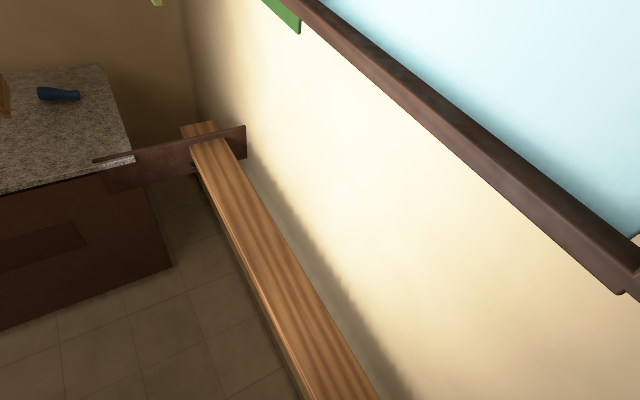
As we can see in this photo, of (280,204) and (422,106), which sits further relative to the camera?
(280,204)

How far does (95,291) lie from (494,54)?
2.18 m

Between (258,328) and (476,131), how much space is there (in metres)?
1.80

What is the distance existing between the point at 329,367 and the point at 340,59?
832 mm

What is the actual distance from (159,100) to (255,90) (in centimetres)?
120.9

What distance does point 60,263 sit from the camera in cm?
162.1

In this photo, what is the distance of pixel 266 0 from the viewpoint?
1018mm

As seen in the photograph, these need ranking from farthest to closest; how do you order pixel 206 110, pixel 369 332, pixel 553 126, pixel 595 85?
pixel 206 110
pixel 369 332
pixel 553 126
pixel 595 85

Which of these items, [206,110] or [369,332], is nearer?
[369,332]

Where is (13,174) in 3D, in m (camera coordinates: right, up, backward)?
(-1.133, 0.094, -1.266)

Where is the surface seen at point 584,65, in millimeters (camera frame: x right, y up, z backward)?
(238, 121, -309)

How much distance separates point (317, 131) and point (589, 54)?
75.9 cm

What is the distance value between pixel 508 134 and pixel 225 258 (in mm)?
2031

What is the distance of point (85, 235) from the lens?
1580 millimetres

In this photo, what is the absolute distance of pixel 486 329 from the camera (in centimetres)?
67.0

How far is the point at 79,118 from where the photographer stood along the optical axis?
4.962ft

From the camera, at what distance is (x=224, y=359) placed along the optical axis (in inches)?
70.91

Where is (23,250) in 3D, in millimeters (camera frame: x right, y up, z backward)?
(-1267, -216, -1463)

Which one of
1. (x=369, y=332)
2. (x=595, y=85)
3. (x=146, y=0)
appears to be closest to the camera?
(x=595, y=85)

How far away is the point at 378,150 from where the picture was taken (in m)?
0.79

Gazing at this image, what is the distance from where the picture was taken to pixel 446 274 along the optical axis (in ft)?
2.37

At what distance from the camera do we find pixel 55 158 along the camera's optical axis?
134.3cm

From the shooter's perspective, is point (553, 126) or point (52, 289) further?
point (52, 289)
